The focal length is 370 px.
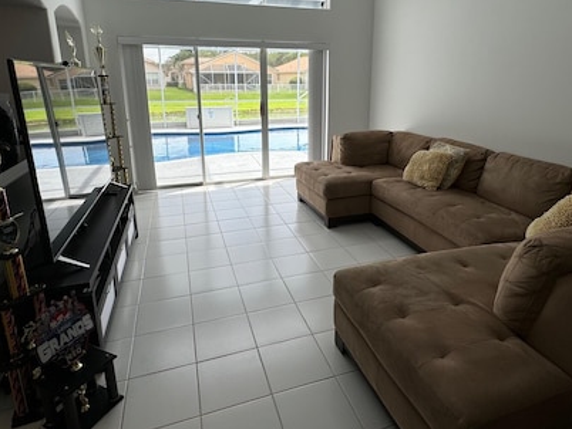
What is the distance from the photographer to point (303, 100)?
17.2 feet

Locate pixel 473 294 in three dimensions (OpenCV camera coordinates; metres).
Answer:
(0.86, 0.35, 1.68)

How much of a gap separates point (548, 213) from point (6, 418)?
297 cm

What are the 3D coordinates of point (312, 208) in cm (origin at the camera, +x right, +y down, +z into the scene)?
(31, -10, 412)

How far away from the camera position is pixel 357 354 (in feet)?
5.92

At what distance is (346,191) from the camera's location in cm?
355

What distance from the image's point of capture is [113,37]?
164 inches

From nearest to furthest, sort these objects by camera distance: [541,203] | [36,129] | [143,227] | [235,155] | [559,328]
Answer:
[559,328]
[36,129]
[541,203]
[143,227]
[235,155]

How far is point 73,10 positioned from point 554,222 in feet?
14.8

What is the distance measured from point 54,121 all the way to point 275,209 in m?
2.43

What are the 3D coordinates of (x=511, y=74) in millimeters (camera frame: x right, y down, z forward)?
(1972, -1230, 2941)

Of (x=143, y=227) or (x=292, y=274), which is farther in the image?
(x=143, y=227)

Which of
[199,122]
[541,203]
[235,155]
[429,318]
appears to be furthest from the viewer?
[235,155]

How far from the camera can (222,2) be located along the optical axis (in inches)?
170

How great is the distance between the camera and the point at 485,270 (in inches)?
73.9

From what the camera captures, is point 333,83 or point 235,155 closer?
point 333,83

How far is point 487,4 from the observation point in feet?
9.97

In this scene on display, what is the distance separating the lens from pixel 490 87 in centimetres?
318

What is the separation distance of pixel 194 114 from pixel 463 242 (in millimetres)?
3718

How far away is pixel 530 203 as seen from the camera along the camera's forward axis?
2.62 metres

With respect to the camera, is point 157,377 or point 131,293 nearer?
point 157,377

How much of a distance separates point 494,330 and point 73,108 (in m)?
2.72

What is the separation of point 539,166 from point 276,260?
2.15 metres
